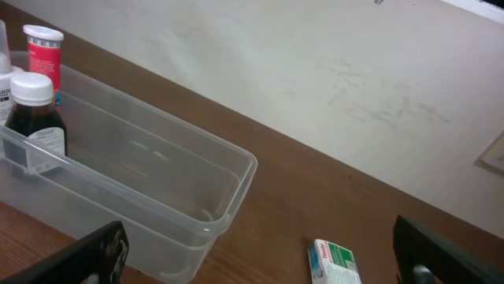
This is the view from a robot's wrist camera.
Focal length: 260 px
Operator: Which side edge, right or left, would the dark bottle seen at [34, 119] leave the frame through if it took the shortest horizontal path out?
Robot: left
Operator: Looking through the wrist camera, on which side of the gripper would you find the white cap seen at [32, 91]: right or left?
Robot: left
